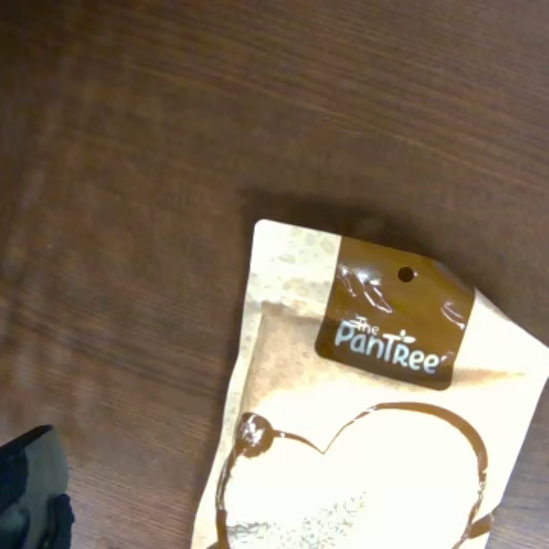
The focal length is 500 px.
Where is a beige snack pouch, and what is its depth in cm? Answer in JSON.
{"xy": [388, 382], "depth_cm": 24.7}
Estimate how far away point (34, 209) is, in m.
0.279
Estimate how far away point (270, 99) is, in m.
0.278
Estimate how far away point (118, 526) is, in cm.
27.2
